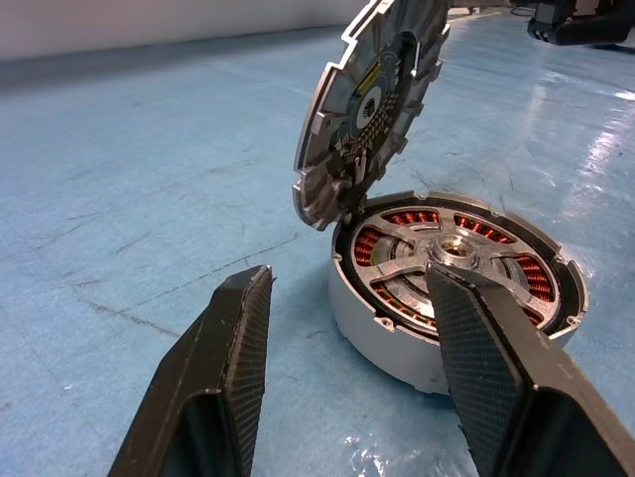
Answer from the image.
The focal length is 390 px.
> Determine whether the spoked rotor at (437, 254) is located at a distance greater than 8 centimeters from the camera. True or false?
True.
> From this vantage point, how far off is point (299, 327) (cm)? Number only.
15.5
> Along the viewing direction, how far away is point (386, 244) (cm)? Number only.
15.9
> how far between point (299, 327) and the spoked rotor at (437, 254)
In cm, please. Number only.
6.1
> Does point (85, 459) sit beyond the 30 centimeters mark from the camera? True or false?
False.
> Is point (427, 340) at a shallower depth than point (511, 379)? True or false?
False.
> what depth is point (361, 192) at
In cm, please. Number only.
16.2
